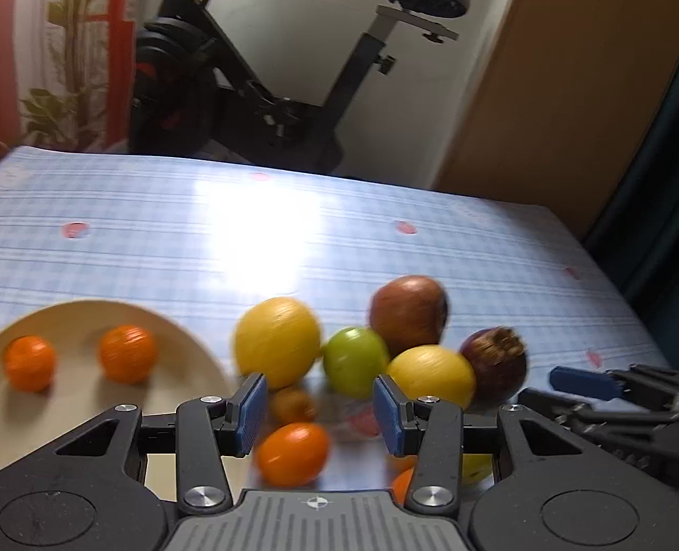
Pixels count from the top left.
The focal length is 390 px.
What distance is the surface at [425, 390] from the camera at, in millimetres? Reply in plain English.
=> Measured from the camera, the surface at [425, 390] is 233mm away.
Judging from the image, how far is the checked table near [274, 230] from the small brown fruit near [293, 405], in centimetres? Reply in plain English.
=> The distance of the checked table near [274, 230] from the small brown fruit near [293, 405] is about 20.6cm.
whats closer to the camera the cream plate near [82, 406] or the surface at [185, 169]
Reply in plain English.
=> Looking at the cream plate near [82, 406] and the surface at [185, 169], what sits nearer the lens is the cream plate near [82, 406].
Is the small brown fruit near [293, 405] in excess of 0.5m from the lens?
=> No.
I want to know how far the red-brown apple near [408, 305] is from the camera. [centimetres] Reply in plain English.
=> Relative to the camera, the red-brown apple near [408, 305] sits at a depth of 27.7cm.
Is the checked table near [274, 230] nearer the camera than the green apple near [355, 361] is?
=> No.
